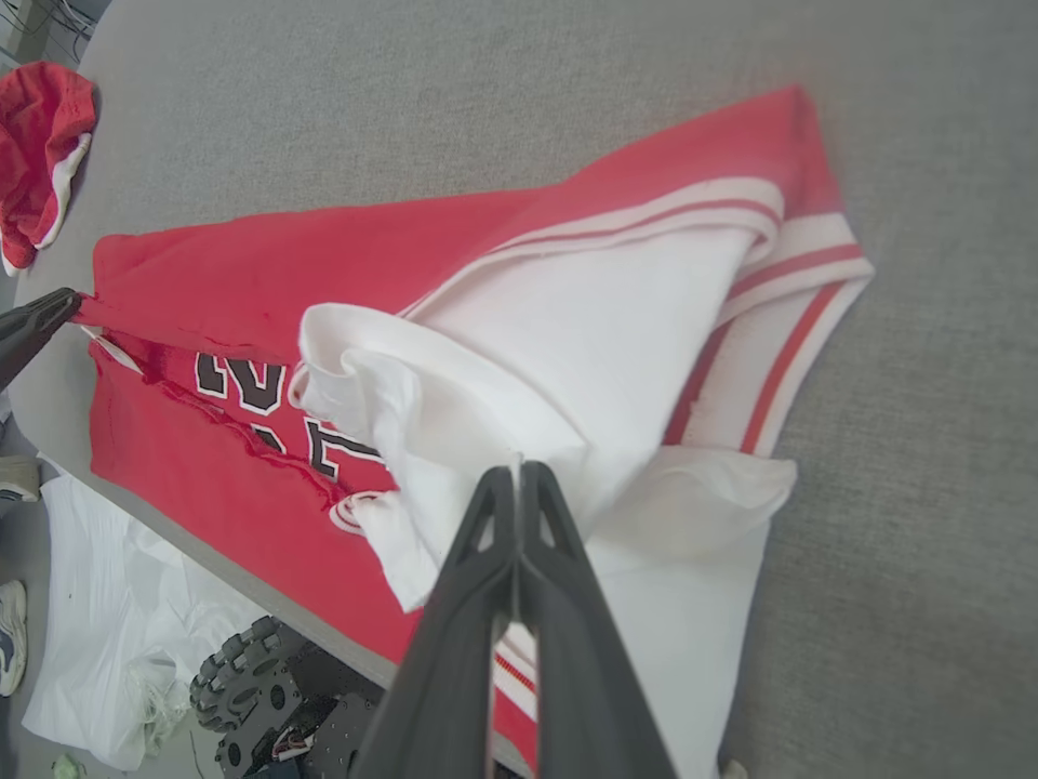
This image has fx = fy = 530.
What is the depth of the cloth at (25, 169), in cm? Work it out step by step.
Real span: about 17.6 cm
Edge pixels: (16, 273), (35, 63)
Span in pixels = sqrt((35 - 16)^2 + (273 - 63)^2) = 211 px
Depth = focal length * real span / span in pixels = 530 * 17.6 / 211 = 44.2 cm
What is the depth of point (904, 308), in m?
0.11
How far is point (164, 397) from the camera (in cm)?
27.3
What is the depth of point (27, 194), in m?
0.42
